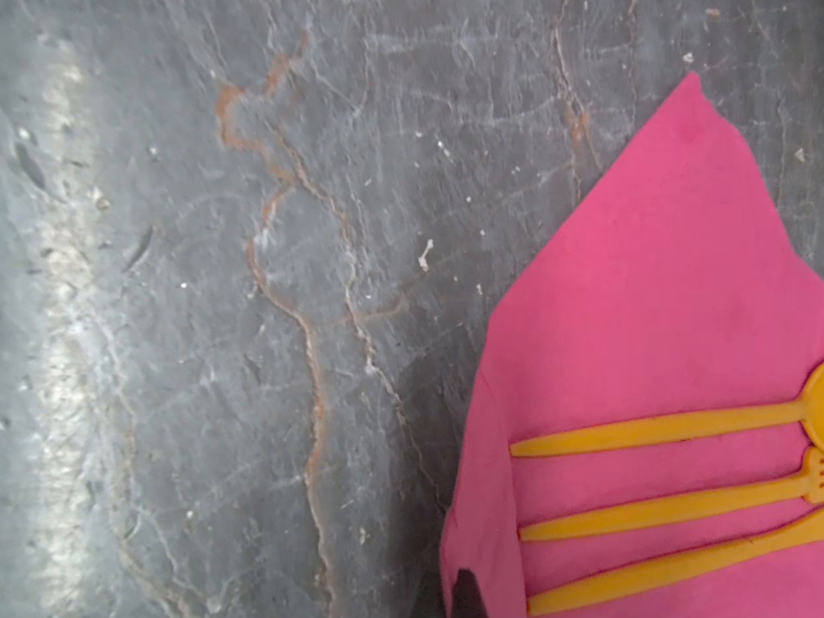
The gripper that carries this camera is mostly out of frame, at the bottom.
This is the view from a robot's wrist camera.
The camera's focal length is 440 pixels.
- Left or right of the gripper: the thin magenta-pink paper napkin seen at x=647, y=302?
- For the thin magenta-pink paper napkin seen at x=647, y=302, it's right.
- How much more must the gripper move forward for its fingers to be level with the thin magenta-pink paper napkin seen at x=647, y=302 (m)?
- 0.078 m or so.
